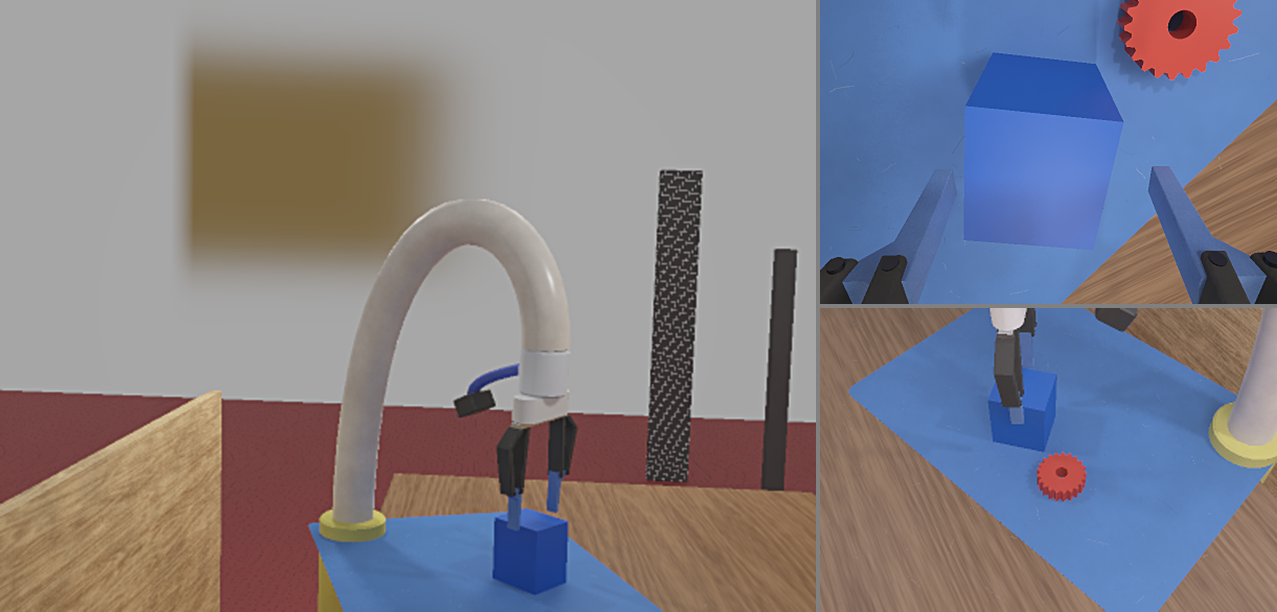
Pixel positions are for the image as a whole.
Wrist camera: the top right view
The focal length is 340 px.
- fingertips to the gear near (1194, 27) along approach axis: 5.8 centimeters
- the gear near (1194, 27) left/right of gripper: right
